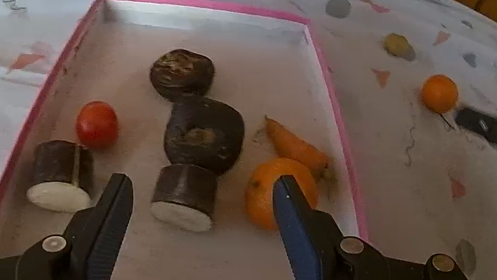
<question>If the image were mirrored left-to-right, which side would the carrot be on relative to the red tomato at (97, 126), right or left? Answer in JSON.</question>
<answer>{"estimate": "left"}</answer>
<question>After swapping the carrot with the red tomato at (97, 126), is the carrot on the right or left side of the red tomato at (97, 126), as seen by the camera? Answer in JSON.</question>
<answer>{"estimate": "left"}</answer>
